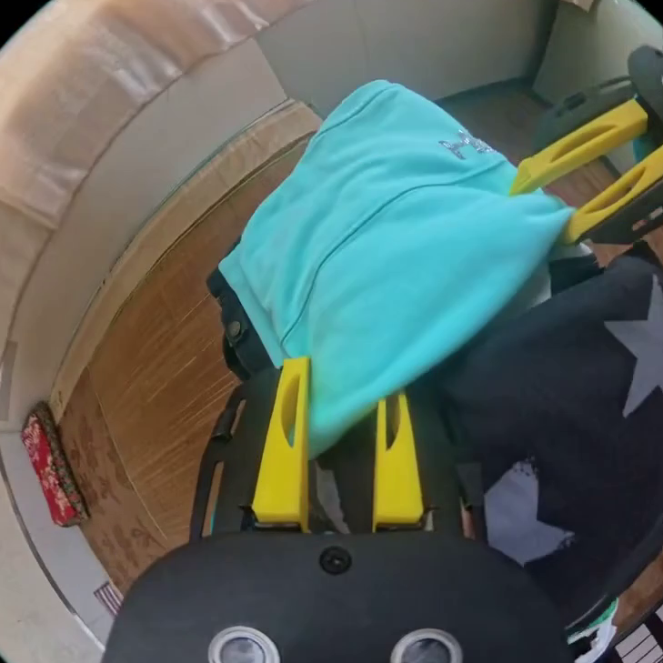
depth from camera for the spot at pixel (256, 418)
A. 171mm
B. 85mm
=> B
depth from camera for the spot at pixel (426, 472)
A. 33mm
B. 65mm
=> B
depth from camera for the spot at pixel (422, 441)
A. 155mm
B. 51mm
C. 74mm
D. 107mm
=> C
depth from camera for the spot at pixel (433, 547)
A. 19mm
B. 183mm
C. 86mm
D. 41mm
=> D
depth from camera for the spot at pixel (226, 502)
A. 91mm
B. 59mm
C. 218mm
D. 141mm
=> B
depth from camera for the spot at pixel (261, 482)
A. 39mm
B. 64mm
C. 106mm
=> B
